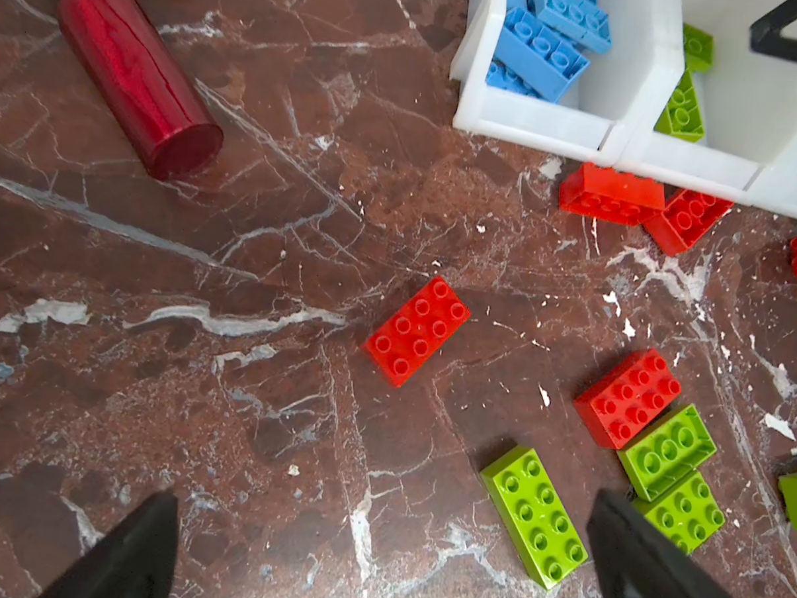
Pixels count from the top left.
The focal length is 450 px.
Query: If a marble started at the green lego @ [673, 446] and rolled straight toward the right edge of the photo, would it cross the photo's centre line?
Result: no
Query: If the green lego @ [673, 446] were turned to face the lime green studded plastic brick @ [550, 549], would it be facing to the left or right in the photo?
Result: left
Query: Is the red lego @ [638, 389]'s pixel x-coordinate greater than half the image width?
Result: yes
Query: If the red lego @ [638, 389] were nudged toward the picture's centre line, which way would it travel, right or left?
Result: left
